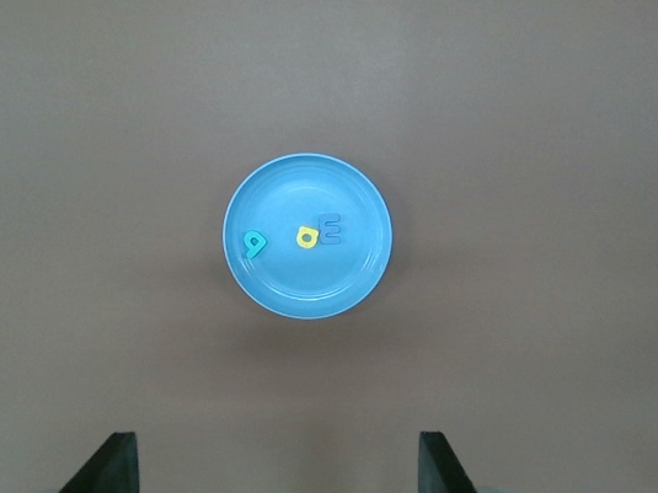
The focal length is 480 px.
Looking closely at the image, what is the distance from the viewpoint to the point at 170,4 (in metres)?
0.527

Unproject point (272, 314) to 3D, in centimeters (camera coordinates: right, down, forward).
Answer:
(-7.2, 8.6, 59.8)

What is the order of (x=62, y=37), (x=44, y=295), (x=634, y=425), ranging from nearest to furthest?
1. (x=62, y=37)
2. (x=44, y=295)
3. (x=634, y=425)

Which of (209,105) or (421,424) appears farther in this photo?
(421,424)

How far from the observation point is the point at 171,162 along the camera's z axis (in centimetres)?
56.0

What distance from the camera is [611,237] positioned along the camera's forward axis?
23.22 inches

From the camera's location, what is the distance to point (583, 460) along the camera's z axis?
64.6 cm

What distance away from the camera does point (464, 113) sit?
0.558 m

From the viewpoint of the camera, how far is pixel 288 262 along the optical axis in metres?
0.579

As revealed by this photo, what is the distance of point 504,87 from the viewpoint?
553mm

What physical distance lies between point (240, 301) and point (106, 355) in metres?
0.194

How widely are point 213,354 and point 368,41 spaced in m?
0.422

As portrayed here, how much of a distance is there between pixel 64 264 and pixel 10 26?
27.8 cm

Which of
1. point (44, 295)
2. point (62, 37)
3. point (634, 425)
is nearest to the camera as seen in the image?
point (62, 37)

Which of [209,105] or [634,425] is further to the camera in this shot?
[634,425]

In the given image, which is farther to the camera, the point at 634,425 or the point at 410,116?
the point at 634,425

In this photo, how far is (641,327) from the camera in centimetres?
61.3

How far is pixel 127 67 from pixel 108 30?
43 mm

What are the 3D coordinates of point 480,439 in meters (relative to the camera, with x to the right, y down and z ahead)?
(0.203, 0.260, 0.637)

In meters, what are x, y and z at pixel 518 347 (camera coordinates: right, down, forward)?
(0.242, 0.130, 0.614)

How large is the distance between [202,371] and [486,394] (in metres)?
0.373

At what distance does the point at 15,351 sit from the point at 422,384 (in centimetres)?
53.6

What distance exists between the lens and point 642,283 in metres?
0.602
